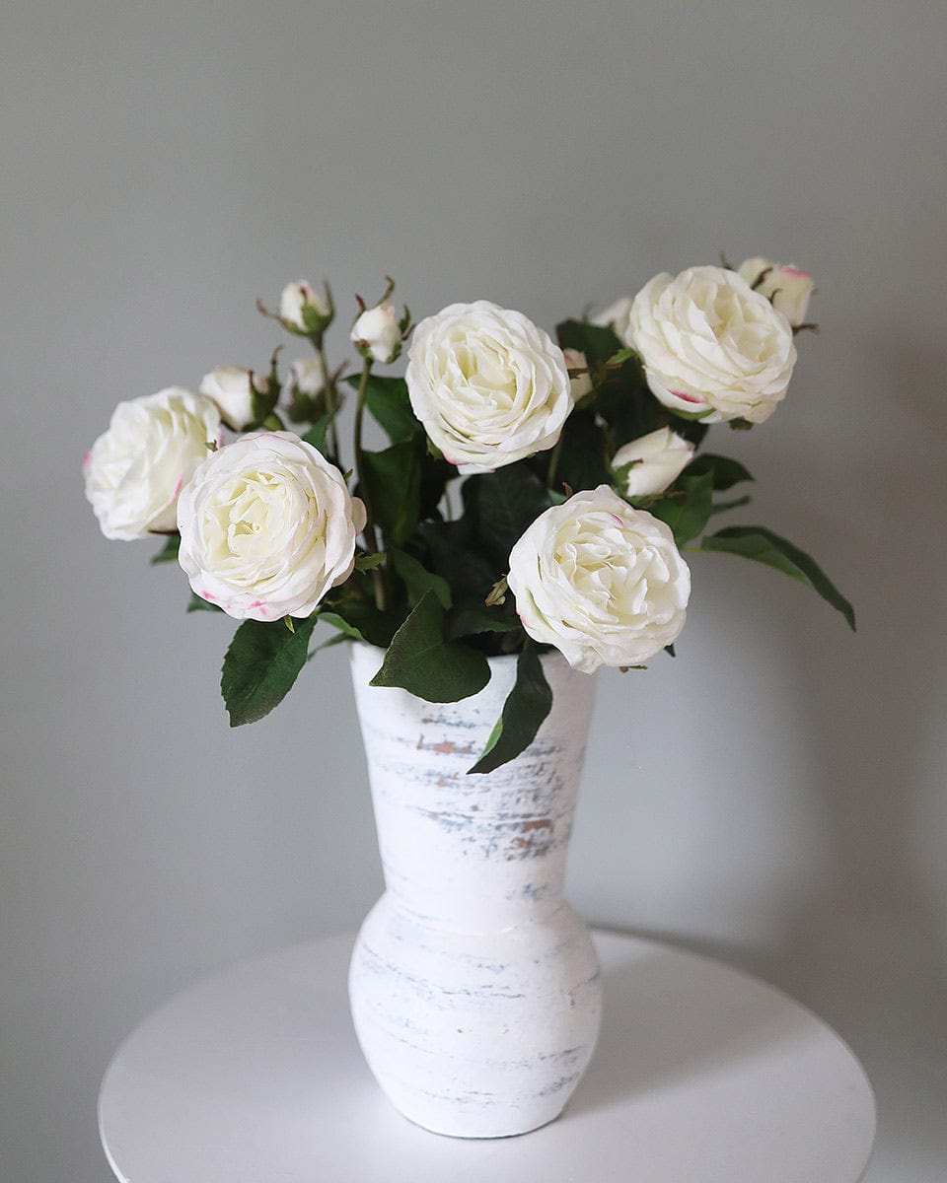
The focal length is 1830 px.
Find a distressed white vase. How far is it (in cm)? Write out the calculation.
Position in the image: (473, 911)
Endpoints: (480, 1135), (491, 659)
Size in the image = sqrt((491 - 480)**2 + (1135 - 659)**2) = 476 px
True size ~ 25.5 cm
Depth = focal length * true size / size in the image = 1830 * 25.5 / 476 = 98.0 cm
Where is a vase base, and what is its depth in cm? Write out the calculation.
Position in the image: (474, 1019)
Endpoints: (349, 994), (596, 1039)
Size in the image = sqrt((596 - 349)**2 + (1039 - 994)**2) = 251 px
True size ~ 13.4 cm
Depth = focal length * true size / size in the image = 1830 * 13.4 / 251 = 97.7 cm
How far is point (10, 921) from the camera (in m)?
1.195
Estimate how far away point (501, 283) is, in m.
1.195
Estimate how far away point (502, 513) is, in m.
0.981
